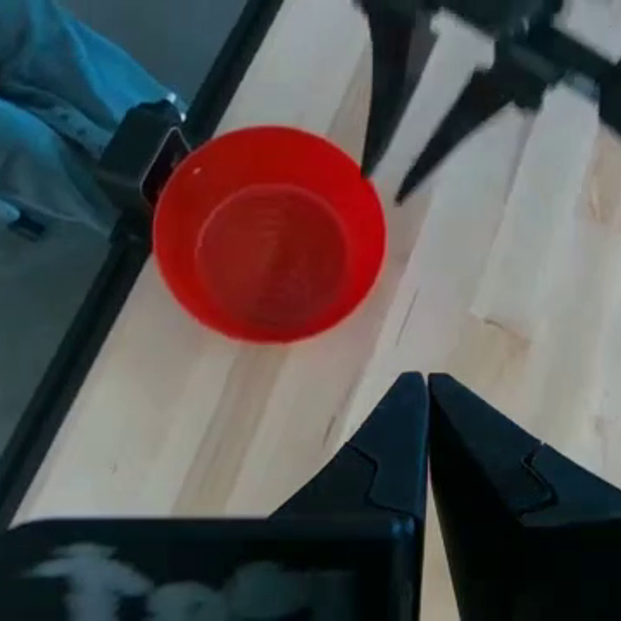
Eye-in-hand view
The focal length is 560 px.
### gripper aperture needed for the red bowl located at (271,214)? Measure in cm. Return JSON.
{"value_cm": 11.7}

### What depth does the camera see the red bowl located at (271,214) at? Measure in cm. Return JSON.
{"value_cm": 33.6}

